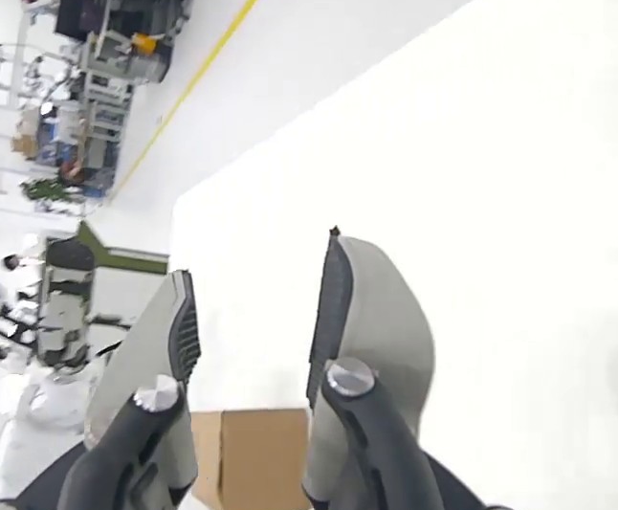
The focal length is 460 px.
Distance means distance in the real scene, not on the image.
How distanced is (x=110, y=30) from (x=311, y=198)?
3.134 m

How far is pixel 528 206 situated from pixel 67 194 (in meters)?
5.046

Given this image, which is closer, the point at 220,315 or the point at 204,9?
the point at 220,315

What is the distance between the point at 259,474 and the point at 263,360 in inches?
5.40

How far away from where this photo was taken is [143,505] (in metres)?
0.067

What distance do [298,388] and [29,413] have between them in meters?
0.410

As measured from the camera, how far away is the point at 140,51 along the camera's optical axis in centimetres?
306.2

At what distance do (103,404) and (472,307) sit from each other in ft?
0.705

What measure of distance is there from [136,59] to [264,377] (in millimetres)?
3268

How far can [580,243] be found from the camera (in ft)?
0.681

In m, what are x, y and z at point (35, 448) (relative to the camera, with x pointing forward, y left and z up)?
(0.564, 0.367, -0.258)

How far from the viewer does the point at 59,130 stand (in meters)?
4.156

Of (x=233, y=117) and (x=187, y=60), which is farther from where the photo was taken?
(x=187, y=60)

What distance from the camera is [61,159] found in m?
4.294

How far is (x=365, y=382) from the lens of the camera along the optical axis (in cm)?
8.4

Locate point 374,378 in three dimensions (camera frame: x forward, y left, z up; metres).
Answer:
(0.086, -0.012, -0.023)

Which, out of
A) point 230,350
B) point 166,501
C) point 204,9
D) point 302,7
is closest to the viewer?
point 166,501

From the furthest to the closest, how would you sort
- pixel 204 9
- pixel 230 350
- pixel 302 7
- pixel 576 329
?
pixel 204 9 → pixel 302 7 → pixel 230 350 → pixel 576 329

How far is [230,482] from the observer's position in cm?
34.4

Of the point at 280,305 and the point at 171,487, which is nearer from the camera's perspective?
the point at 171,487

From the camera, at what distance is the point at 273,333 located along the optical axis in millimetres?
466

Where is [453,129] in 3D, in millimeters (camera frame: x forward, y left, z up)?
(283, -87, 76)

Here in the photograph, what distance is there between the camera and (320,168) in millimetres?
421
